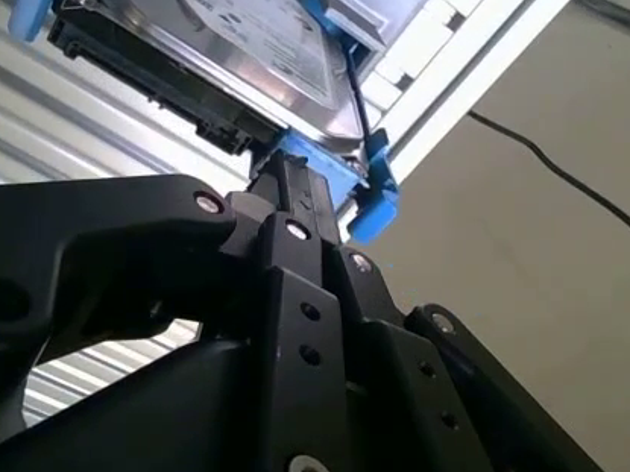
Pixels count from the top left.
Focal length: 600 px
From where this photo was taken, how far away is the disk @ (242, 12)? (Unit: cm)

20.4 cm or so.

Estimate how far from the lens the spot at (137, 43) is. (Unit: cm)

15.3 cm or so.

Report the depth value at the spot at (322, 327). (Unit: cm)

The spot at (322, 327) sits about 9.4 cm away.

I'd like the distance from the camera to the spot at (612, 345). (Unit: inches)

It's 64.9 in away.

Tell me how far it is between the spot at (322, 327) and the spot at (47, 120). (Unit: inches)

11.4 in or so.

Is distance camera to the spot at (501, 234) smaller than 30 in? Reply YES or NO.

NO.

